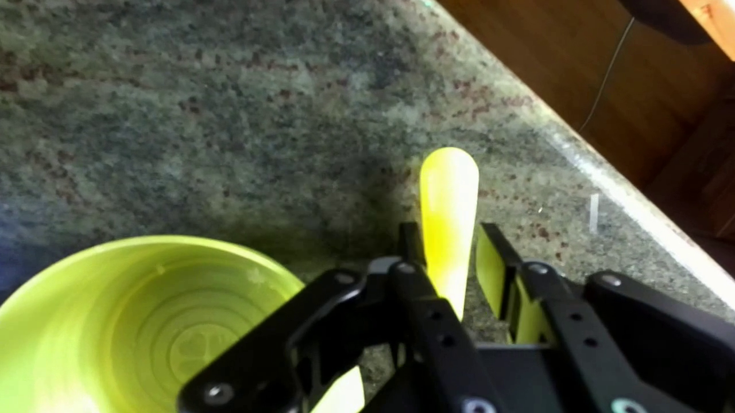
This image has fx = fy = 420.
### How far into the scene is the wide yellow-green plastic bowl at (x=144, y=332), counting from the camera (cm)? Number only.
16.9

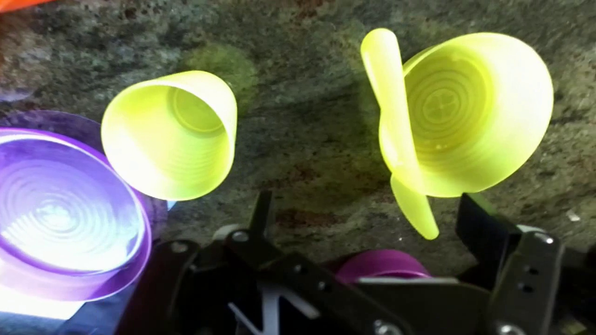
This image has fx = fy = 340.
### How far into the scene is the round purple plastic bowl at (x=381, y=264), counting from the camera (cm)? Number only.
31.7

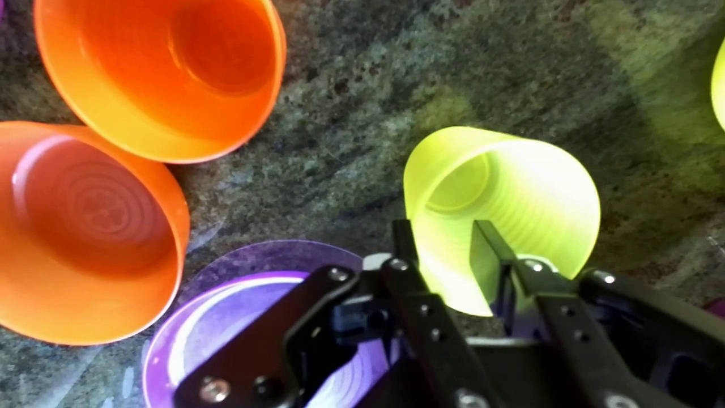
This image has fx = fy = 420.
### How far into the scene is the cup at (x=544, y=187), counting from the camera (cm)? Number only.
19.1

